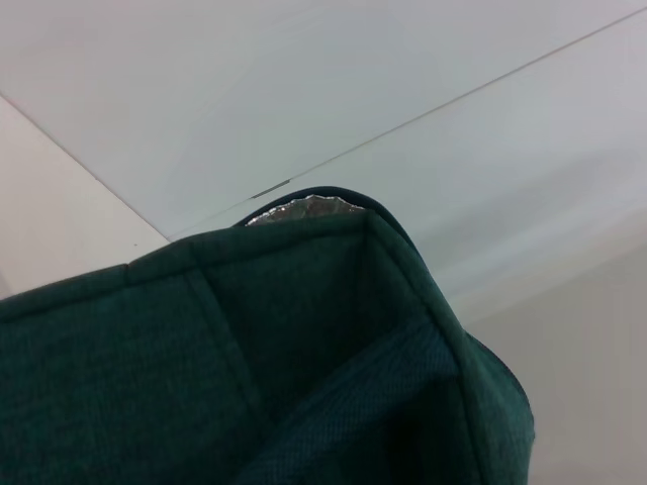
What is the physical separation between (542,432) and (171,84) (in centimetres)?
139.5

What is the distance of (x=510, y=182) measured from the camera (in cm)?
85.8

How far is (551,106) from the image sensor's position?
27.99 inches

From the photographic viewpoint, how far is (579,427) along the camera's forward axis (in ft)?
5.024

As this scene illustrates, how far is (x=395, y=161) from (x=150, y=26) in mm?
341

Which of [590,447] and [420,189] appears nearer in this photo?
[420,189]

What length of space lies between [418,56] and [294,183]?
0.184 meters

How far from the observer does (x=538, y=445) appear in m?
1.536

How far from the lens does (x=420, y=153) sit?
69.1 centimetres

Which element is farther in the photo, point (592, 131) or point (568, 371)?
point (568, 371)

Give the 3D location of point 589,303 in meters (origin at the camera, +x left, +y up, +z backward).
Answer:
(-0.698, -0.150, -1.589)

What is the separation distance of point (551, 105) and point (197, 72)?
0.435 m

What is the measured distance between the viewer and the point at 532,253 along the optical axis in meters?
1.209

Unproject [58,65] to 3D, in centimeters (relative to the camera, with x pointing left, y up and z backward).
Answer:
(17.2, 12.0, -41.5)

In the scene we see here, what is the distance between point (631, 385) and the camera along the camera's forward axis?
5.020 ft

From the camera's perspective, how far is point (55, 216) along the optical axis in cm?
42.7

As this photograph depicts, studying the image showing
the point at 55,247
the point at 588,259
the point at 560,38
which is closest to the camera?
the point at 55,247

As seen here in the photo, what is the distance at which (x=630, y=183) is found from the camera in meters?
1.058

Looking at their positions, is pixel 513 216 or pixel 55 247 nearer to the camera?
pixel 55 247

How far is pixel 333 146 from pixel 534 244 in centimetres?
68.3

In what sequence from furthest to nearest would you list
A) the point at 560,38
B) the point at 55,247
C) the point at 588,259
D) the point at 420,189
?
the point at 588,259, the point at 420,189, the point at 560,38, the point at 55,247

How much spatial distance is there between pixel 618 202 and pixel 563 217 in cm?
12.3

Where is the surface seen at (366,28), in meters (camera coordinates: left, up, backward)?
(-0.039, 0.171, -0.490)
